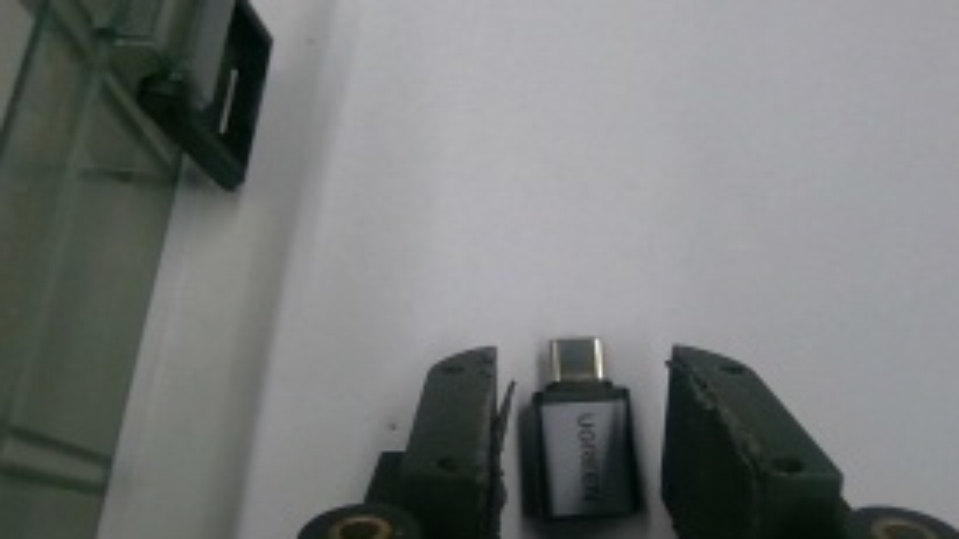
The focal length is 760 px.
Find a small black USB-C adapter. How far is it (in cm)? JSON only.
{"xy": [582, 474], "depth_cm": 10.8}
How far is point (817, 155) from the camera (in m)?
0.131
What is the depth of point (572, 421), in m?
0.109
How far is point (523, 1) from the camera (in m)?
0.136
